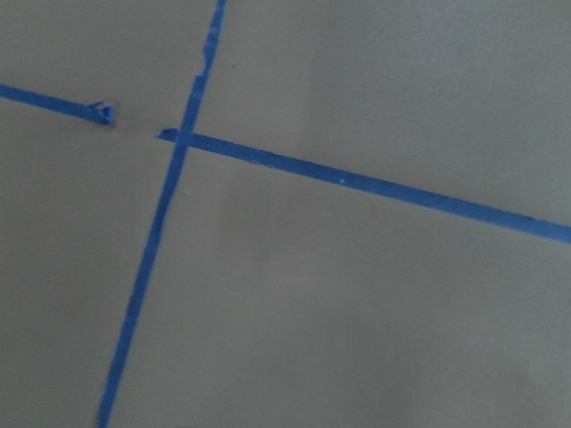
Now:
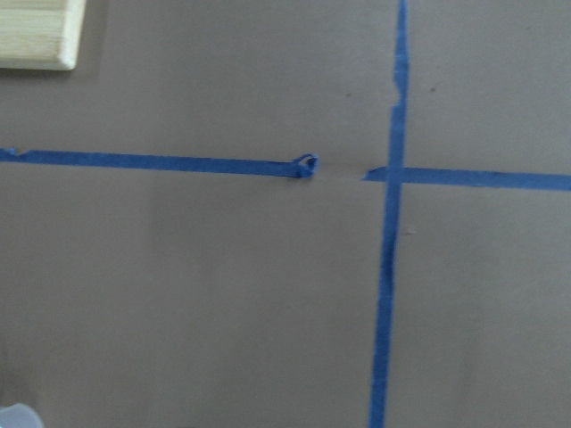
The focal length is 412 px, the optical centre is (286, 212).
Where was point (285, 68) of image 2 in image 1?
[112, 22]
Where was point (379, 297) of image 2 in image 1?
[146, 245]
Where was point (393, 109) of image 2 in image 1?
[196, 77]
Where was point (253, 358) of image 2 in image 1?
[31, 278]
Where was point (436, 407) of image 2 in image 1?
[172, 351]
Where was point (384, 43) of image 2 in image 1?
[202, 14]
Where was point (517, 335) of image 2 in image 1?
[255, 302]
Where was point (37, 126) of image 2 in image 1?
out of view
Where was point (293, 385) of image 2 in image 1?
[58, 307]
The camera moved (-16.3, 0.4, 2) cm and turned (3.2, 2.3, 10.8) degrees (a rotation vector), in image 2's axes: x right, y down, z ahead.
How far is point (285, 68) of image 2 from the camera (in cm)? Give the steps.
In image 1: (112, 22)
Lens distortion: small
Corrected for the turn = (112, 22) rotated by (-3.2, -2.3, -10.8) degrees = (66, 83)
Parallax in x = 66 − 285 = -219 px
Pixels from centre = 66 − 286 = -220 px
Depth = (focal length × move right − pixels from centre × move ahead) / parallax = (412 × (-16.3) − (-220) × 2) / (-219) = (-6715.6 − (-440)) / (-219) = -6275.6 / (-219) = 28.7 cm
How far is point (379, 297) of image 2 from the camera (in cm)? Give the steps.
In image 1: (146, 245)
Lens distortion: small
Corrected for the turn = (146, 245) rotated by (-3.2, -2.3, -10.8) degrees = (137, 297)
Parallax in x = 137 − 379 = -242 px
Pixels from centre = 137 − 286 = -149 px
Depth = (focal length × move right − pixels from centre × move ahead) / parallax = (412 × (-16.3) − (-149) × 2) / (-242) = (-6715.6 − (-298)) / (-242) = -6417.6 / (-242) = 26.5 cm
